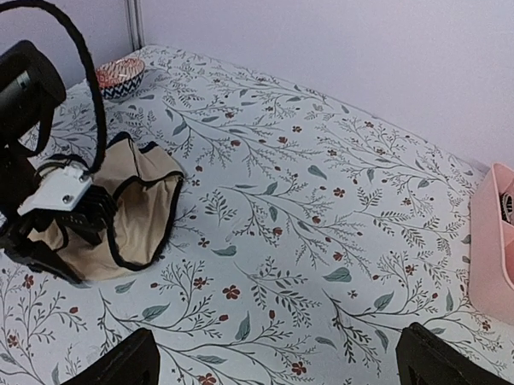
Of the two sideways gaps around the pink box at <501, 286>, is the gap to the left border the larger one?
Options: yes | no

yes

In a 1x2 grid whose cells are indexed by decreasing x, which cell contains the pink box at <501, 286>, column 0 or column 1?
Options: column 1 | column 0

column 0

